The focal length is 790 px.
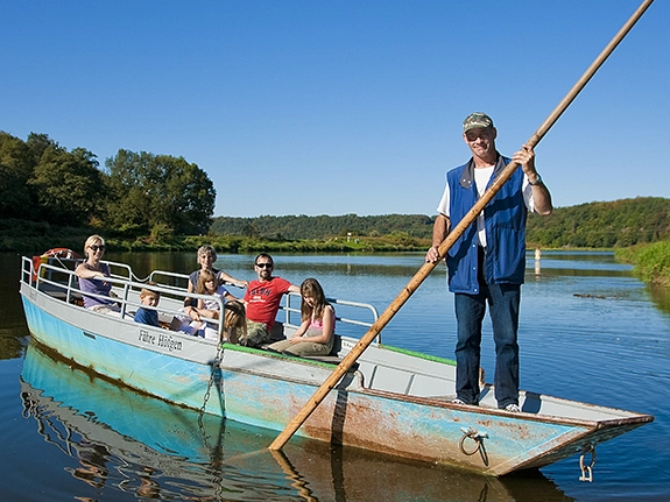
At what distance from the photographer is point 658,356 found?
12.8 m

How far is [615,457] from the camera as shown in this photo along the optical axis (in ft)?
23.8

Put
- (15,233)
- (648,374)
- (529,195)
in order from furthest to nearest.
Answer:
1. (15,233)
2. (648,374)
3. (529,195)

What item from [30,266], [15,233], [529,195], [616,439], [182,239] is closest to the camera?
[529,195]

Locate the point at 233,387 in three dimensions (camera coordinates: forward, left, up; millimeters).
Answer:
(8016, 1021, -1373)

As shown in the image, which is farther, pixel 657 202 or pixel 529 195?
pixel 657 202

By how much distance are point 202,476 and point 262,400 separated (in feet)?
4.46

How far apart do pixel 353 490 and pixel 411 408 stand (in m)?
0.83

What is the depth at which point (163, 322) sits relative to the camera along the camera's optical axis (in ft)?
37.5

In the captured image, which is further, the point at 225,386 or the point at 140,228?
the point at 140,228

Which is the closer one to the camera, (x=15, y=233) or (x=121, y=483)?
(x=121, y=483)

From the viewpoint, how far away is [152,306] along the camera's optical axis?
10.8 metres

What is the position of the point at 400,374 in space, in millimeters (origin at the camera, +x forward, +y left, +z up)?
(8412, -693, -1307)

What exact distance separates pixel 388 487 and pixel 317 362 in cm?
147

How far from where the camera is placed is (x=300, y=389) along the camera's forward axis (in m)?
7.38

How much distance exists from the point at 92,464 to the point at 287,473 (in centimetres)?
167

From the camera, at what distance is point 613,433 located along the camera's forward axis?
5763 mm

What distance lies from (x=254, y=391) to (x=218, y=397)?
62cm

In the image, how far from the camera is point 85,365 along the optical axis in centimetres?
1082

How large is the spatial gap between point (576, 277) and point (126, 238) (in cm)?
4995

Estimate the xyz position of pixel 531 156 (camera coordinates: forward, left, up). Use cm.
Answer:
(552, -138, 66)

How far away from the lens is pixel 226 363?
26.5ft

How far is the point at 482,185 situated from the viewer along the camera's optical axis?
617 cm
